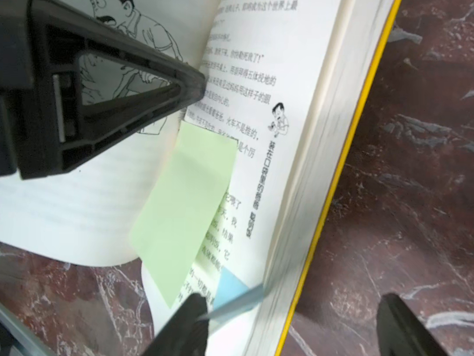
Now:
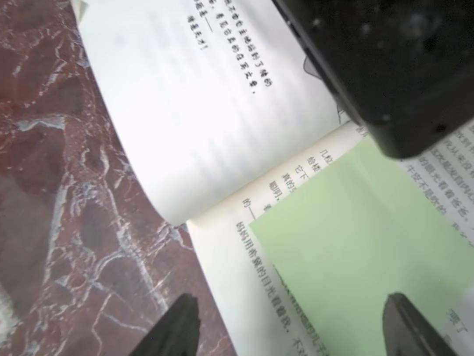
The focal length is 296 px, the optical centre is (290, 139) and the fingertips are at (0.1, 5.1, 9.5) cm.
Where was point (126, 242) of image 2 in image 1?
[141, 292]
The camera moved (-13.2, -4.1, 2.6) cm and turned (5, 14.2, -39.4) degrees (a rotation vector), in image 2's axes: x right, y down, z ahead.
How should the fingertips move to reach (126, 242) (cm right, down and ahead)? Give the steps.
In image 1: (141, 292)
Lens distortion: small
Without the rotation = (141, 292) rotated by (-5, -14.2, 39.4) degrees = (-68, 167)
Disparity in x = -68 − 126 = -194 px
Pixels from centre = -68 − 290 = -358 px
Depth = (focal length × move right − pixels from centre × move ahead) ÷ disparity = (296 × (-13.2) − (-358) × 2.6) ÷ (-194) = (-3907.2 − (-930.8)) ÷ (-194) = -2976.4 ÷ (-194) = 15.3 cm
Right of the camera ≈ -8.5 cm
Down from the camera ≈ 5.0 cm
Offset = (right, down, depth) − fingertips = (-8.5, 5.0, 15.3) − (0.1, 5.1, 9.5) = (-8.6, -0.1, 5.8) cm
Would closing now pinch that exact spot? no
